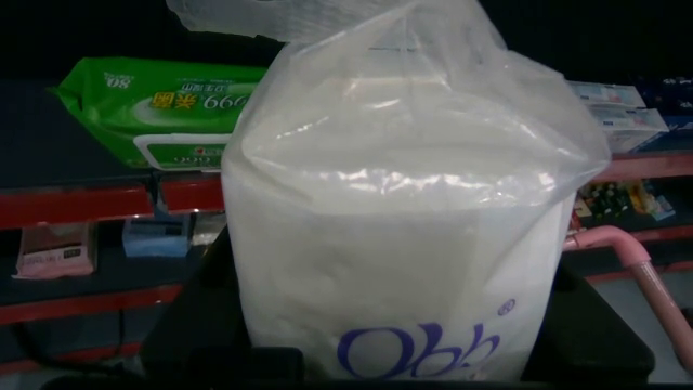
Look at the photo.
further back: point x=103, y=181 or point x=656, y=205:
point x=656, y=205
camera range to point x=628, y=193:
101.3 cm
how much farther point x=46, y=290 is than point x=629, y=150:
17.3 cm
